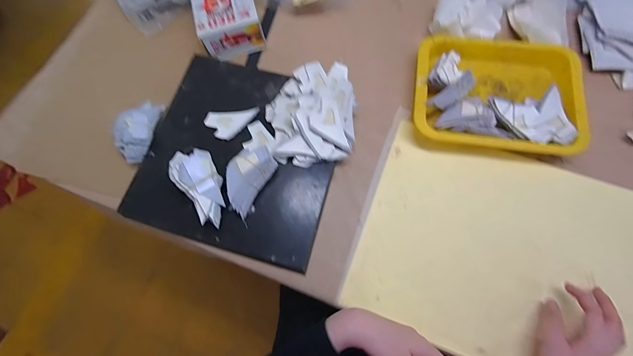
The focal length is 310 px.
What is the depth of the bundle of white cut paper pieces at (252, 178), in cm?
45.1
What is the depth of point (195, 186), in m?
0.423
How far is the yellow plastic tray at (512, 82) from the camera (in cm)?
51.1
